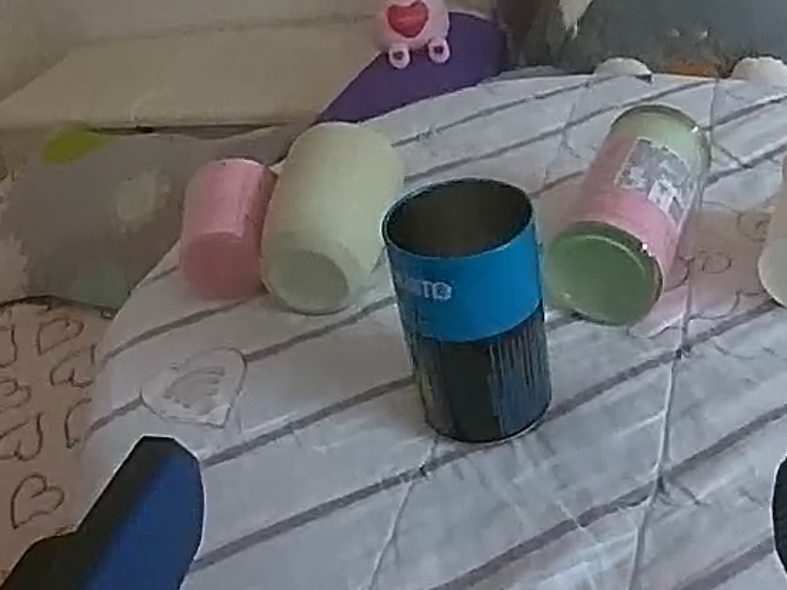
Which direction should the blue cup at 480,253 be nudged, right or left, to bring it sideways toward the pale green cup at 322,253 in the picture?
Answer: left
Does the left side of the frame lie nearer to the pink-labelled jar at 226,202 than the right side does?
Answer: yes
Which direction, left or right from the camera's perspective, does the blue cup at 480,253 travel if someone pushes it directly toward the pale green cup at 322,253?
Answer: left
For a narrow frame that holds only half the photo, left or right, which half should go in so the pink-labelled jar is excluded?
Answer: right
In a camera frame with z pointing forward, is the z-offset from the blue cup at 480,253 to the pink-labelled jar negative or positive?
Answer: positive
